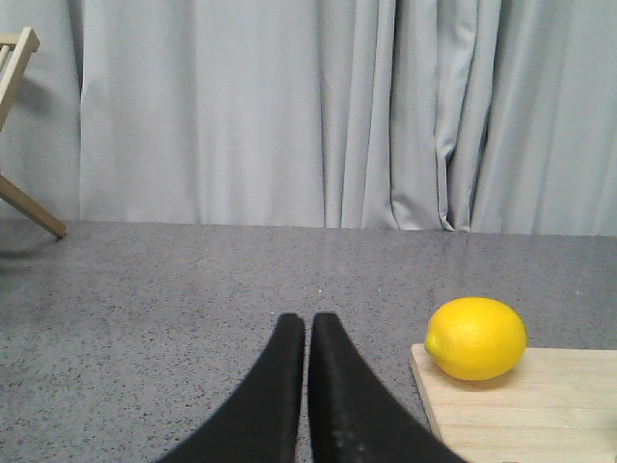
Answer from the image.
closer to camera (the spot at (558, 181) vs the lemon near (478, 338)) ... lemon near (478, 338)
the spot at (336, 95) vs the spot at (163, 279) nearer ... spot at (163, 279)
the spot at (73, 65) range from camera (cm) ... 66.3
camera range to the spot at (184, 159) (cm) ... 71.8
